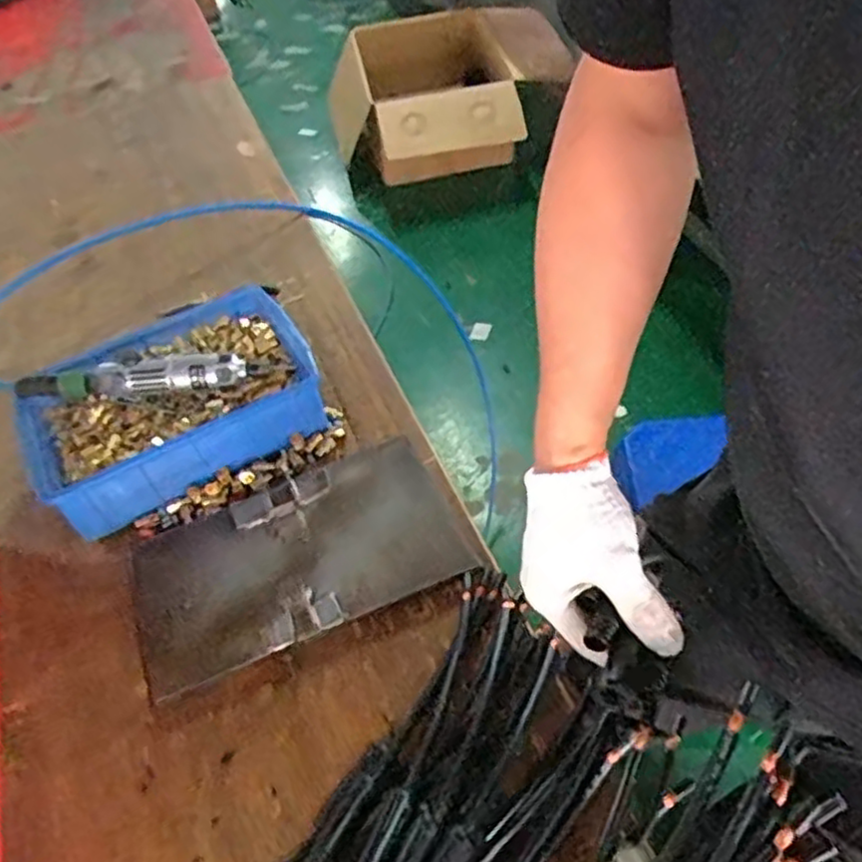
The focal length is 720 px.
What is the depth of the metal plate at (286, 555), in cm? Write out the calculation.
Opposite edges: (138, 643), (458, 504)
True size ≈ 33.0 cm
Size in the image = √((458 - 138)² + (643 - 504)²) = 349 px
Distance = focal length × true size / size in the image = 720 × 33.0 / 349 = 68.1 cm
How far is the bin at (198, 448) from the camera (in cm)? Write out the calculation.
Opposite edges: (28, 483), (309, 343)
True size ≈ 33.9 cm
Size in the image = √((309 - 28)² + (483 - 343)²) = 314 px
Distance = focal length × true size / size in the image = 720 × 33.9 / 314 = 77.7 cm
